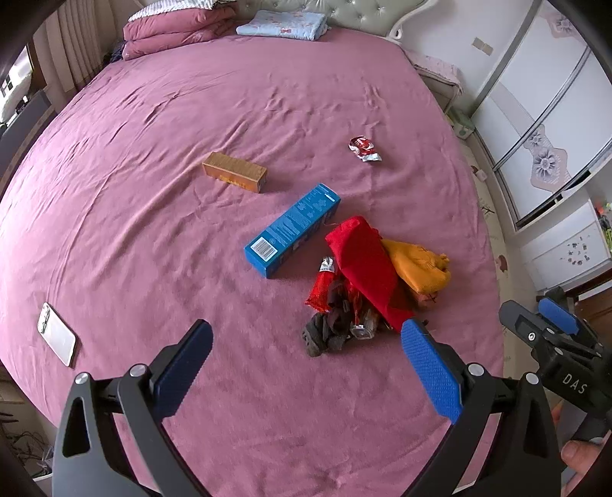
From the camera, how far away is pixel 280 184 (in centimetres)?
43.6

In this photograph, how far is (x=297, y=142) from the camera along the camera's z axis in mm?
481

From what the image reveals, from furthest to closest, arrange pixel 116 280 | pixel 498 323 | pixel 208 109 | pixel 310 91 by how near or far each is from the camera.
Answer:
1. pixel 310 91
2. pixel 208 109
3. pixel 498 323
4. pixel 116 280

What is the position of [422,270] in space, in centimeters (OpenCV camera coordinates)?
(17.5, 2.3, 32.7)

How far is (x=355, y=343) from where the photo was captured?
13.26 inches

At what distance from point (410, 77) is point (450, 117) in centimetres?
107.2

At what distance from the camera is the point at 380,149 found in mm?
510

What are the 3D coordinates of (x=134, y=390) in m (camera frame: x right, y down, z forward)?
(-0.059, 0.046, 0.054)

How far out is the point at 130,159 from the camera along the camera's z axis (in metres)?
0.42

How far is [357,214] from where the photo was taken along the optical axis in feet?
1.40

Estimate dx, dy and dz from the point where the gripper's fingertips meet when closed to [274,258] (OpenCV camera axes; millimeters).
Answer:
(-46, -31, 199)

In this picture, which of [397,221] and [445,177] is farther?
[445,177]

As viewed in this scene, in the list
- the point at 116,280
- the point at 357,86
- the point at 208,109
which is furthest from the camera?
the point at 357,86

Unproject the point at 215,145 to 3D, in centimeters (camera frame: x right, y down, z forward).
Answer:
(-20.4, -24.5, 45.6)

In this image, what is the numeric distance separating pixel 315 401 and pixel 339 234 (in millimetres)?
247

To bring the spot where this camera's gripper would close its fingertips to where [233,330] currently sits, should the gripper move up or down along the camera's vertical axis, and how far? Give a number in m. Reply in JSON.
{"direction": "down", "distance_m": 0.076}

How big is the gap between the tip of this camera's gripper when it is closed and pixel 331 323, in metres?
0.17

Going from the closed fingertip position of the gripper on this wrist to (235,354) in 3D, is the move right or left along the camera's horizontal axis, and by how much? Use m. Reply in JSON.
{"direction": "left", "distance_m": 0.105}

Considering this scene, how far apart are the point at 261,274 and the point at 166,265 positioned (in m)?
0.17

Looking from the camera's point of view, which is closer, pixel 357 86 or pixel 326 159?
pixel 326 159

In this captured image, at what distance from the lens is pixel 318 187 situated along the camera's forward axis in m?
0.39

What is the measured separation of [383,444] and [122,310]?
1.591 feet

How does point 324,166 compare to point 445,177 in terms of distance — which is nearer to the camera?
point 324,166

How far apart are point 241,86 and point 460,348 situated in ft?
2.89

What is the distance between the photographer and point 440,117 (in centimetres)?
66.1

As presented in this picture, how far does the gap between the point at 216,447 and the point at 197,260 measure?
0.30 m

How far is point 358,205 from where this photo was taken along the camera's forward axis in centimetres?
43.6
